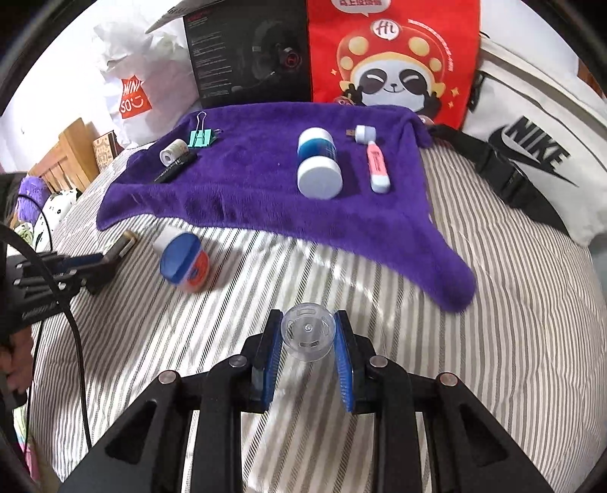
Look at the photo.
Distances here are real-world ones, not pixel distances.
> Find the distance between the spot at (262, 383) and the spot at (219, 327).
8.4cm
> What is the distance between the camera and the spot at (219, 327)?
13.8cm
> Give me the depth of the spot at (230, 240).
17.9cm
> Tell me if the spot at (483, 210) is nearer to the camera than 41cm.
Yes
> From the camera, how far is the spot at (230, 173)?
22.9cm
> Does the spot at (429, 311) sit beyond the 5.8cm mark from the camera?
Yes
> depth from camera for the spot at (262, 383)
6.6cm
